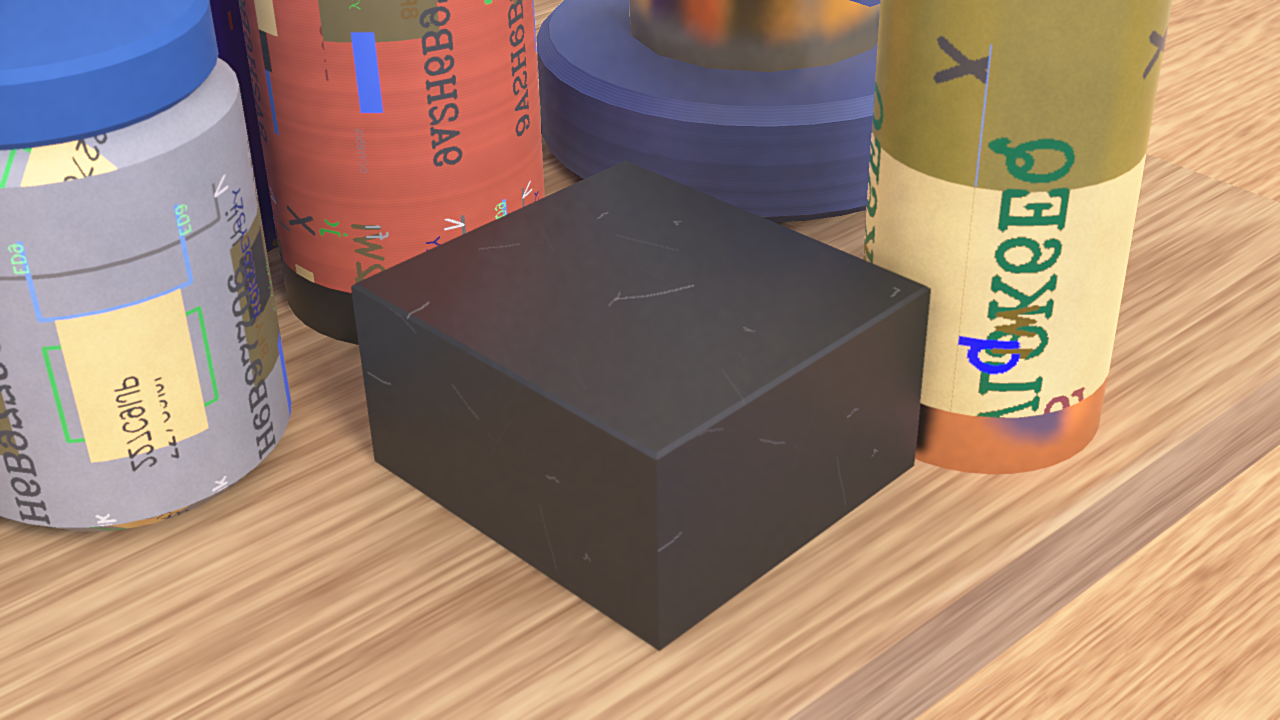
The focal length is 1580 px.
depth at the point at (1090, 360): 33.3 cm
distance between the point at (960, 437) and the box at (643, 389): 8.5 cm
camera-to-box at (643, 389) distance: 28.8 cm
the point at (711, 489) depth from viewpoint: 28.8 cm
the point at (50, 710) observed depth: 28.7 cm
